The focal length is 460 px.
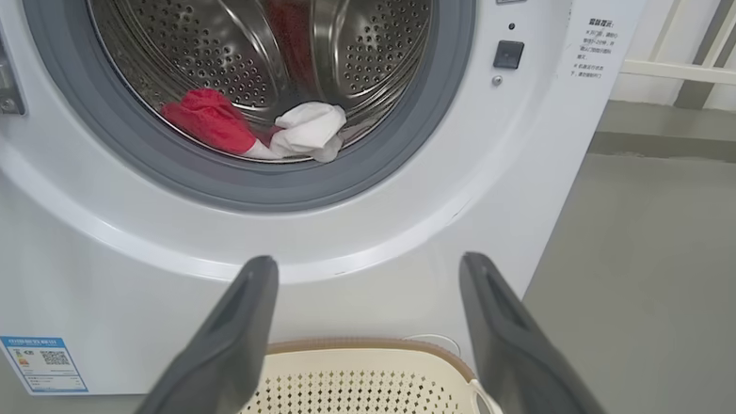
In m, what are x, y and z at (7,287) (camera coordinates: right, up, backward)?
(-0.373, -0.083, -0.459)

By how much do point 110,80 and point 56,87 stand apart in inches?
1.83

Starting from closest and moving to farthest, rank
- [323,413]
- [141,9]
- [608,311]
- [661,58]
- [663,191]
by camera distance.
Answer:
[323,413] → [141,9] → [608,311] → [663,191] → [661,58]

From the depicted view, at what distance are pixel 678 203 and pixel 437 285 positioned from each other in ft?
3.32

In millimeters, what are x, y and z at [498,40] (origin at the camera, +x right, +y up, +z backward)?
(110, 139, -387)

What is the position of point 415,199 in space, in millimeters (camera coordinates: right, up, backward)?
(50, 7, -469)

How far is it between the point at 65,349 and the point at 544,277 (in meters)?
0.80

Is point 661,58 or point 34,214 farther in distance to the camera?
point 661,58

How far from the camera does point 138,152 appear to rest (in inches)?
16.24

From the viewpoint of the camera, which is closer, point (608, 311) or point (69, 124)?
point (69, 124)

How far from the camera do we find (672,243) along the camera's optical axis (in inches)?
41.18

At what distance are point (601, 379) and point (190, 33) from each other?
2.775 ft

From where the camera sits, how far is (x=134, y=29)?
2.308ft

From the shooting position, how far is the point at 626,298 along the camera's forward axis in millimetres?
872

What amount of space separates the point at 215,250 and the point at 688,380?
2.520 ft

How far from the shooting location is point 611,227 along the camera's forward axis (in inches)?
42.29

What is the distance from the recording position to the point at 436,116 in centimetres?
41.9

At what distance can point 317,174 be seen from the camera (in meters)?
0.46

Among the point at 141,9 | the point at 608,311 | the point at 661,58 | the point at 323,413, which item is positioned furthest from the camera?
the point at 661,58

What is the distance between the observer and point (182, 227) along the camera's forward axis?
46.0 centimetres

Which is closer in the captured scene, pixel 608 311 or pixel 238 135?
pixel 238 135

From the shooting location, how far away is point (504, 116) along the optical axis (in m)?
0.43

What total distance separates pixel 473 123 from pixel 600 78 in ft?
0.37
